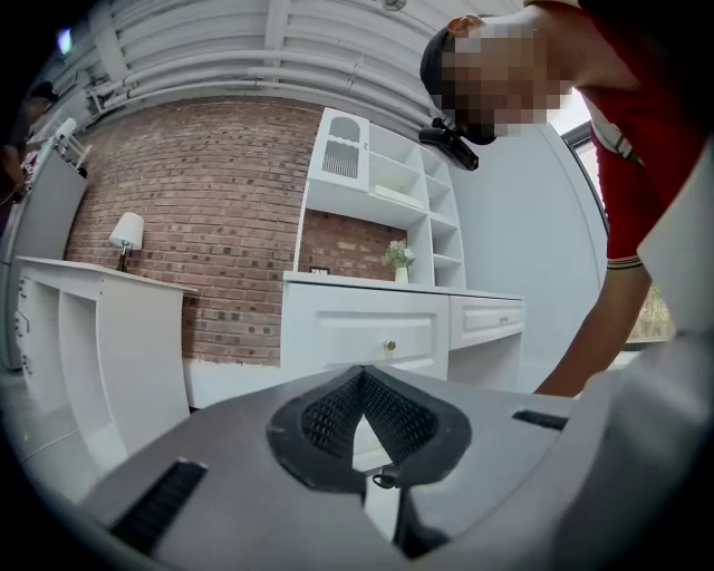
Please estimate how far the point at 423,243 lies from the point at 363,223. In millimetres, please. 432
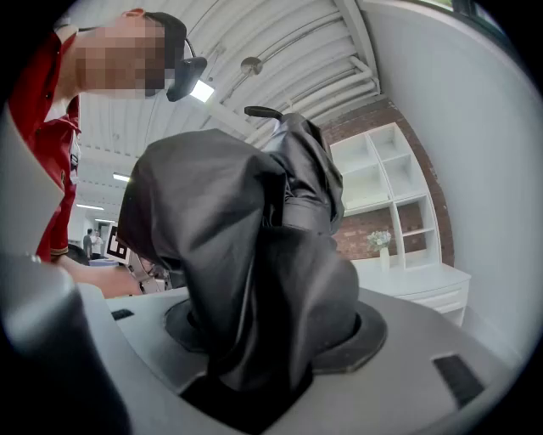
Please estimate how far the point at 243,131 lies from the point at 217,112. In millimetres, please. 481
